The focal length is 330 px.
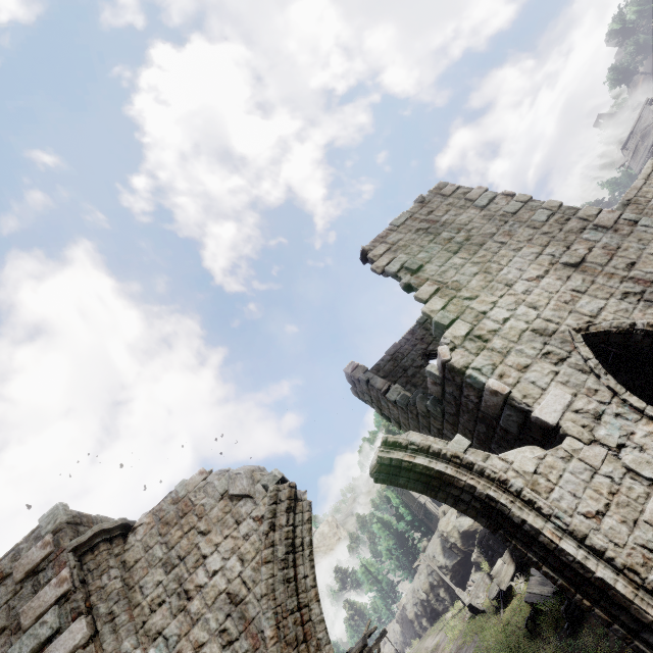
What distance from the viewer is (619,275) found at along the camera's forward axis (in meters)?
6.86

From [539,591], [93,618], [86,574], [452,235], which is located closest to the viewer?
[93,618]

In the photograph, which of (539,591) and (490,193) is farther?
(539,591)

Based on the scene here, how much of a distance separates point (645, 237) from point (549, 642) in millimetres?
15249

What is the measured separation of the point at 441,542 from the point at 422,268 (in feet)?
122

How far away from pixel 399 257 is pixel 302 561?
23.4 feet

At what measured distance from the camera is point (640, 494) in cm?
456

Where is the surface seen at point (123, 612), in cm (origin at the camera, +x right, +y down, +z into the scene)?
(-315, 444, 507)

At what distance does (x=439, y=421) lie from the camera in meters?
8.89

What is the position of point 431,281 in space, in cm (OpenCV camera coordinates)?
(261, -113, 813)

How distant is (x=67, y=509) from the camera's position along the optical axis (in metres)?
6.27

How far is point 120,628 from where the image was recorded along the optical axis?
194 inches

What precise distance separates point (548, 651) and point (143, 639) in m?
14.8

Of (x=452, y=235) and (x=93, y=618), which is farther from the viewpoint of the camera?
(x=452, y=235)

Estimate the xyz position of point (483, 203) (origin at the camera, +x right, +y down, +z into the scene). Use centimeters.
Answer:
(455, -357, 948)

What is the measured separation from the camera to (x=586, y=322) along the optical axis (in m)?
6.37

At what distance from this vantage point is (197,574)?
528 centimetres

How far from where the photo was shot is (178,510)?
604cm

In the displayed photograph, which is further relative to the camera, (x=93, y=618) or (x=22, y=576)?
(x=22, y=576)

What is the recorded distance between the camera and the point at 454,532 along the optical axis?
31.9 metres

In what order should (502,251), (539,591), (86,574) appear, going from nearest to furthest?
(86,574)
(502,251)
(539,591)

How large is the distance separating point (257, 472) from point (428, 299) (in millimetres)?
5281

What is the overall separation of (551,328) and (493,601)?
2421 centimetres
